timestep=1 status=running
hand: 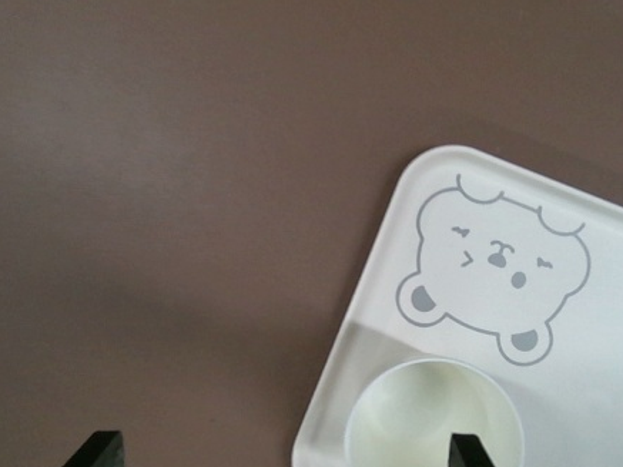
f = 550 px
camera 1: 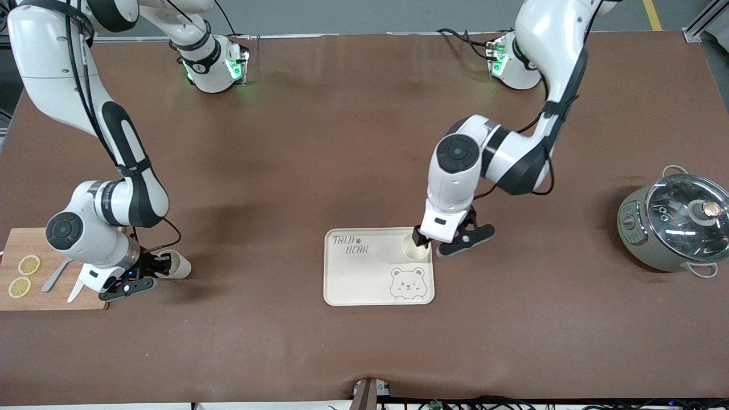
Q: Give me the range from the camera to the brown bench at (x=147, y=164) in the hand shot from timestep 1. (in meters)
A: 0.329 metres
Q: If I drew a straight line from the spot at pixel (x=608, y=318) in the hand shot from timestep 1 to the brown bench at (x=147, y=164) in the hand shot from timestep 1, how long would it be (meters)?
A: 0.280 metres
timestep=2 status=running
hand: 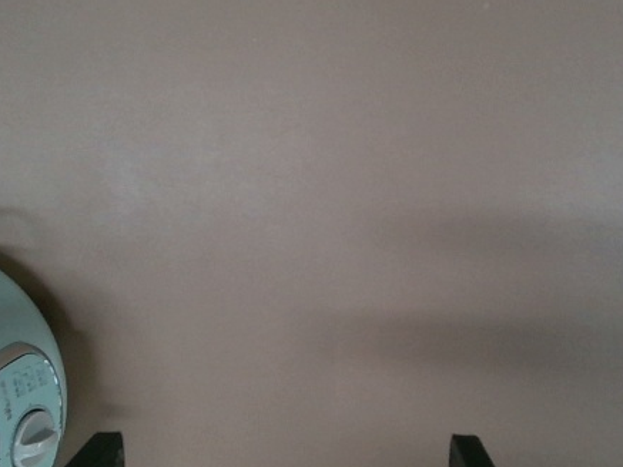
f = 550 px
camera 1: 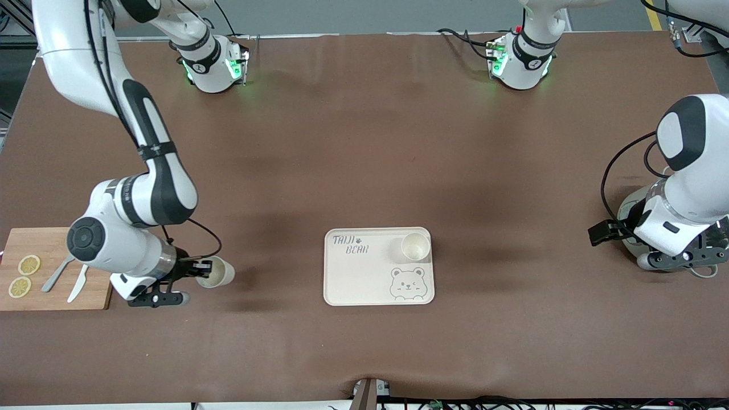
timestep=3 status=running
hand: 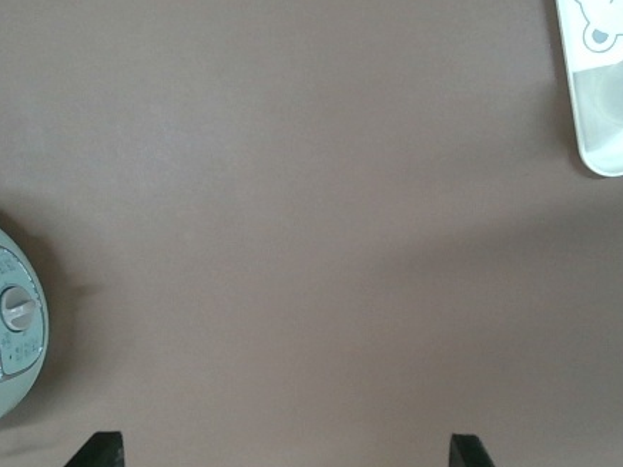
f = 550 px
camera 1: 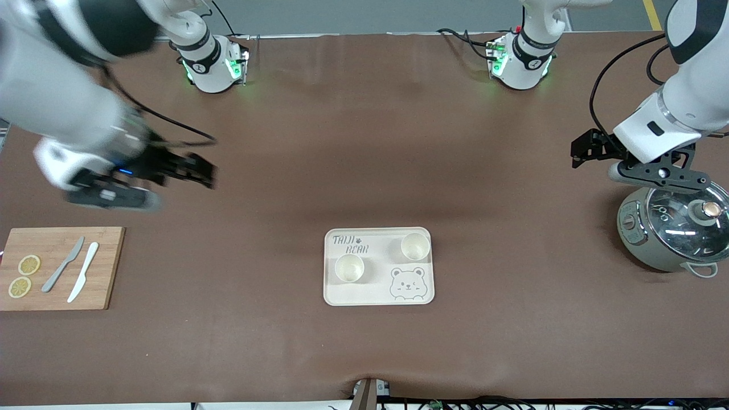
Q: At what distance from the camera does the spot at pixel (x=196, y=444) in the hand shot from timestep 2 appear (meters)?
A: 0.453 metres
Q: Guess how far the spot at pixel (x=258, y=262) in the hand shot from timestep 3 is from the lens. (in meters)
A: 0.562 metres
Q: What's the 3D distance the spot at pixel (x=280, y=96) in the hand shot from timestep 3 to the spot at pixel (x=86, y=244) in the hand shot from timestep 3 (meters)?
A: 0.247 metres
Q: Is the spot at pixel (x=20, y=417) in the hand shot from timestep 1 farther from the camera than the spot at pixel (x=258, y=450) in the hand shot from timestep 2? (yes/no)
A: no
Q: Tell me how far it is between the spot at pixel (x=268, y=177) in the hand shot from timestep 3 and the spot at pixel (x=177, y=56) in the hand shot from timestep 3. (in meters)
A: 0.143 metres
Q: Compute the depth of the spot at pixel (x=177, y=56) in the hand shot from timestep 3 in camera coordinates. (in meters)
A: 0.533 metres
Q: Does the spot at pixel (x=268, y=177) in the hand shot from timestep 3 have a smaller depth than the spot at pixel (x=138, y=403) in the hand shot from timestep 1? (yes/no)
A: no
